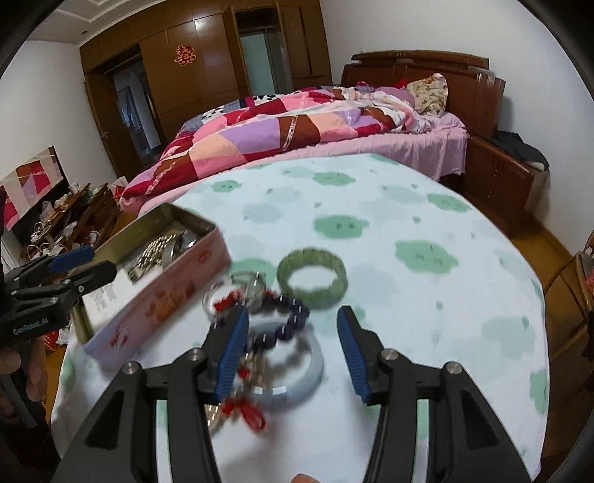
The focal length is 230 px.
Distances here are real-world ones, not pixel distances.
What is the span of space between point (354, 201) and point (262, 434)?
0.926 ft

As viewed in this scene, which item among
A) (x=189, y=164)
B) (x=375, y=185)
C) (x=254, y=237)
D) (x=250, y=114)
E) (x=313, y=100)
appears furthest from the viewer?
(x=313, y=100)

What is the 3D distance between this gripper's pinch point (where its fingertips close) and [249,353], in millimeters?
45

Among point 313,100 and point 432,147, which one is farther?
point 313,100

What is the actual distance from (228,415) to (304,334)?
87 millimetres

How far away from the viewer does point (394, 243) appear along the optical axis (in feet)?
0.748

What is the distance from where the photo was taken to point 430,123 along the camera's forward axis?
1.002m

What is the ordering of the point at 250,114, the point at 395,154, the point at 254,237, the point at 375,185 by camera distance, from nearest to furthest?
the point at 254,237, the point at 375,185, the point at 395,154, the point at 250,114

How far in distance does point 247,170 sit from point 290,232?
220mm

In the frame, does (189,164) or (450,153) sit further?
(450,153)

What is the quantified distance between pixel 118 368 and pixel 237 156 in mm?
851

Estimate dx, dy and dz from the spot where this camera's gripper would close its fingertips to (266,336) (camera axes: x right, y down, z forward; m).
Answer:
(-0.017, 0.020, 0.018)

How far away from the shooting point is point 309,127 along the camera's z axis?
0.896m

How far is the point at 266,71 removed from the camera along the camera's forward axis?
9.573 feet

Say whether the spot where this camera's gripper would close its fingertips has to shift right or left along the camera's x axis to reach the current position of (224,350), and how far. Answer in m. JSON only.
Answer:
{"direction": "left", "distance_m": 0.026}

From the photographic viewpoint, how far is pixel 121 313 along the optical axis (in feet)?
0.511

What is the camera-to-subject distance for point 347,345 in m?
0.094

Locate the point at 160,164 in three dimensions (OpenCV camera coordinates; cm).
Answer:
(-59.1, -40.8, 86.5)

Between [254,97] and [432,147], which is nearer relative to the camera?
[432,147]

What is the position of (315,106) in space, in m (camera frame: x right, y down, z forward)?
(0.135, -0.790, 1.039)

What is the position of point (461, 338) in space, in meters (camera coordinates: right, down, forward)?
(0.139, 0.069, 0.136)

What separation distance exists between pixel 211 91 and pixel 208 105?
220 millimetres

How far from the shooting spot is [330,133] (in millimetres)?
913

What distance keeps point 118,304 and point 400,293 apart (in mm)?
309

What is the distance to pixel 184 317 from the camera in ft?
0.665

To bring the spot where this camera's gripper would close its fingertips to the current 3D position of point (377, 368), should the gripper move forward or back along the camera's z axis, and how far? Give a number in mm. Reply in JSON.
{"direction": "back", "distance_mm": 59}

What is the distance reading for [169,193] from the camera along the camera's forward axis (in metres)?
0.807
